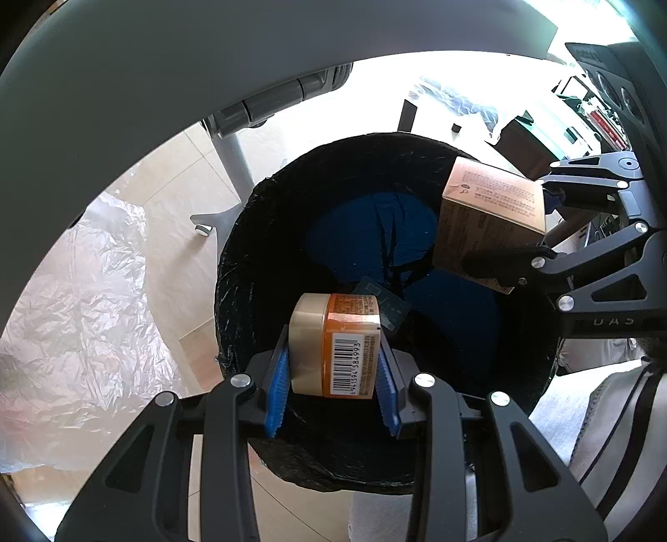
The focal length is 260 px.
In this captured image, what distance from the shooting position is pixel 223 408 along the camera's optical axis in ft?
0.202

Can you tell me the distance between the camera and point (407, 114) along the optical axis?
62.5 cm

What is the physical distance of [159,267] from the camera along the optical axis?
0.814 metres

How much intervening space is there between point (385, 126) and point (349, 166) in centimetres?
114.2

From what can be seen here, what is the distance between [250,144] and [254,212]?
1081 millimetres

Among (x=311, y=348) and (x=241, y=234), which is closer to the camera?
(x=311, y=348)

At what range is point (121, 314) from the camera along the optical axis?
0.896 feet

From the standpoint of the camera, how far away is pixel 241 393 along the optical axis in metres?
0.069

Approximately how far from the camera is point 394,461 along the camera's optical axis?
11.4cm

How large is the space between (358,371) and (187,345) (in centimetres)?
81.4

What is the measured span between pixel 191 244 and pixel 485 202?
3.084 ft

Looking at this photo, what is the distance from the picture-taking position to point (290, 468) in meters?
0.091

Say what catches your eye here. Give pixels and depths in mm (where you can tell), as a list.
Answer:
- small jar (334, 346): 96 mm
- small dark flat packet (385, 302)
- box (491, 217): 102 mm

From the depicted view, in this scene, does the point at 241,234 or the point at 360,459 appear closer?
the point at 360,459

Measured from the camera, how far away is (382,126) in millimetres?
1079

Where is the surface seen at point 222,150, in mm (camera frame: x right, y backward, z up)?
(-219, -447, 249)

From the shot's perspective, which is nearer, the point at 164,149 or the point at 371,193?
the point at 371,193

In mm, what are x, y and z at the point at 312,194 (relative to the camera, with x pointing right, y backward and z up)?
(-13, -176, 55)
